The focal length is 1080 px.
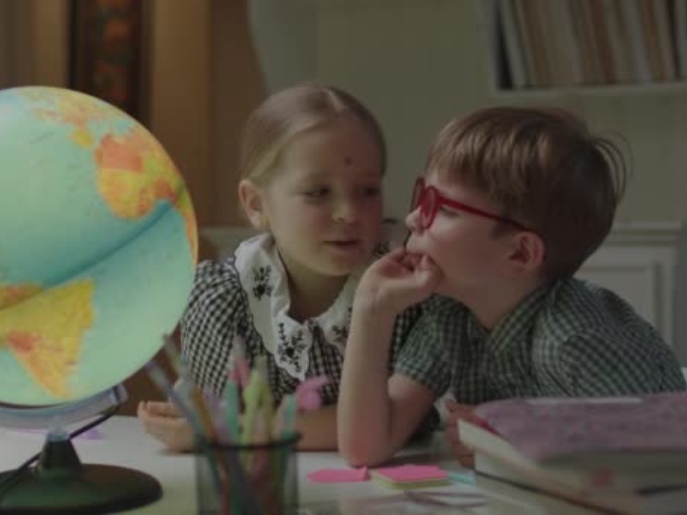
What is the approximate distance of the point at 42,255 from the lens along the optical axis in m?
1.00

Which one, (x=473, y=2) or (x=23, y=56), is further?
(x=23, y=56)

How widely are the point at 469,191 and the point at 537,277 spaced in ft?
0.46

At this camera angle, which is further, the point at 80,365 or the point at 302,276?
the point at 302,276

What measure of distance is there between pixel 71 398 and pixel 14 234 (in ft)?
0.63

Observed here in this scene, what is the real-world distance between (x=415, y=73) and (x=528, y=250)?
2.36 metres

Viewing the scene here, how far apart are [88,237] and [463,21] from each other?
8.63ft

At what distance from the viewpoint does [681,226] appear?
284 centimetres

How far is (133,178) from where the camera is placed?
3.53 feet

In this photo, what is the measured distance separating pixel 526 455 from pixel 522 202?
430mm

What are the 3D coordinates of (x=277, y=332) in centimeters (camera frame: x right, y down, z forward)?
(-9, 10, 146)

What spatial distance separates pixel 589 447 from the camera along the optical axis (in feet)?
2.79

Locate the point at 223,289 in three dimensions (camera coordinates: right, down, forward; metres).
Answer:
(-0.17, 0.05, 1.51)

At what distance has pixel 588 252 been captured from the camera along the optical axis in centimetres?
132

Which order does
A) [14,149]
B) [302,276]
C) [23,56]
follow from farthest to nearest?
[23,56], [302,276], [14,149]

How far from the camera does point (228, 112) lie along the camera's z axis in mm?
4202

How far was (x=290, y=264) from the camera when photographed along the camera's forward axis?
58.8 inches

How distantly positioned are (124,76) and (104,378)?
3086 millimetres

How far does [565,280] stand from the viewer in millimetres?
1307

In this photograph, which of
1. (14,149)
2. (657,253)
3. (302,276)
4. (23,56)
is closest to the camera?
(14,149)

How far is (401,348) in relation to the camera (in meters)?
1.45

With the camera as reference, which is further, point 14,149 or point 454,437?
point 454,437

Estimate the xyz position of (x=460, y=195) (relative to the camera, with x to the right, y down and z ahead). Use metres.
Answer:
(0.13, -0.07, 1.25)
